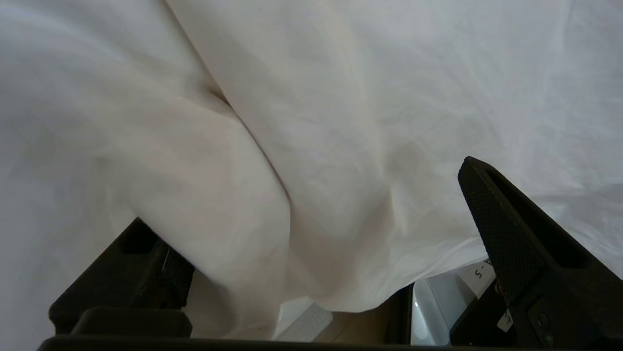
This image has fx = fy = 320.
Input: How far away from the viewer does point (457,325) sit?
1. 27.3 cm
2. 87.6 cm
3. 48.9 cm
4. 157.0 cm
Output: 3.
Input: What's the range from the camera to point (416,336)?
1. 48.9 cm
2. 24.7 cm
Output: 1.
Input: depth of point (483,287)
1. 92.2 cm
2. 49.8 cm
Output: 2.
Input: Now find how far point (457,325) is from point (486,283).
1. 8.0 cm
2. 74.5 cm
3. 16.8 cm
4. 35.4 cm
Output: 1.
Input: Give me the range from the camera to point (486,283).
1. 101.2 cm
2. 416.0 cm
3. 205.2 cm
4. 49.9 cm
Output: 4.
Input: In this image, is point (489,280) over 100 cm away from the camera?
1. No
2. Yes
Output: 1.
